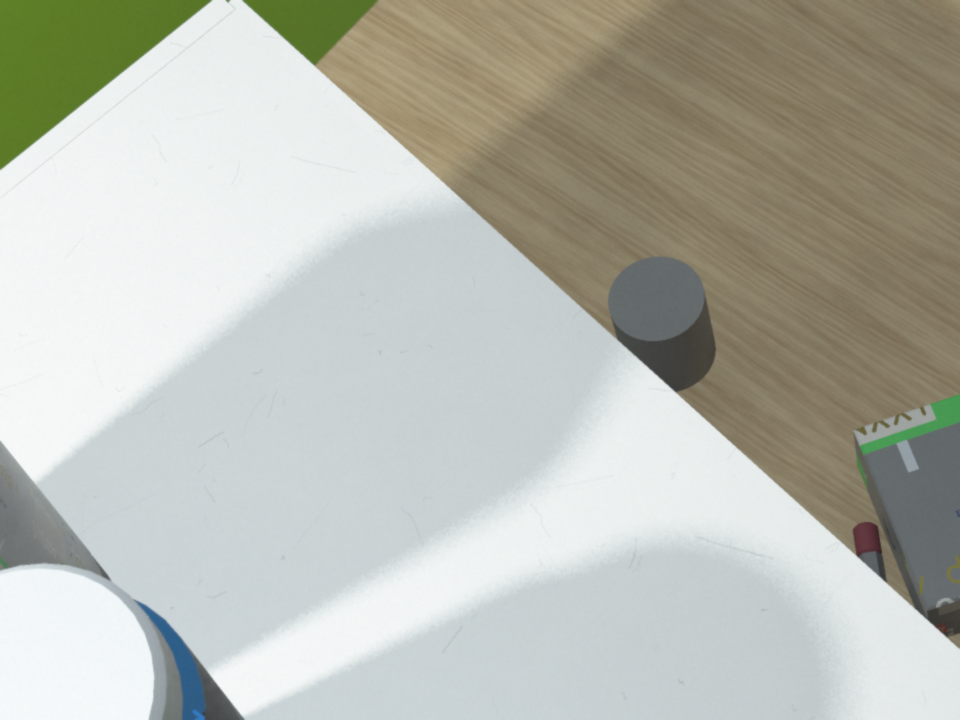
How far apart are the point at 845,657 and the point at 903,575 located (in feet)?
0.848

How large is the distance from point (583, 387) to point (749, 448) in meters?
0.255

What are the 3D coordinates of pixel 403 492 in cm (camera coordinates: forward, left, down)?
(63.0, 2.0, 3.4)

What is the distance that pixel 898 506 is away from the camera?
82.4 cm

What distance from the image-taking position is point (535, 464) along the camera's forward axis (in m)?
0.627

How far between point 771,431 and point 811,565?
0.283 metres

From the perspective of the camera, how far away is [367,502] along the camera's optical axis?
631mm

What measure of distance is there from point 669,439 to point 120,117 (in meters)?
0.194

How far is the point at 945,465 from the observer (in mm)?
828

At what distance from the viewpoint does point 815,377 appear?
88.7 centimetres

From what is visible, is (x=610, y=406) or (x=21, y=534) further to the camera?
(x=610, y=406)

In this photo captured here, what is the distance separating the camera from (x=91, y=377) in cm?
66.4

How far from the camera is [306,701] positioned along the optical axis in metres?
0.608

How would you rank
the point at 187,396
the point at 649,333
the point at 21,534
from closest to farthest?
the point at 21,534
the point at 187,396
the point at 649,333

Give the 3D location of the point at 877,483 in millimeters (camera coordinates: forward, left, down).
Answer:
(830, -135, 42)

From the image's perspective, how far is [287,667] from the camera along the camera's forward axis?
61.3cm

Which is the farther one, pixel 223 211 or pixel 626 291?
pixel 626 291

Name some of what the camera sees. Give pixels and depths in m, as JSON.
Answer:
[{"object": "cylinder", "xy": [664, 319], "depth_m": 0.865}]
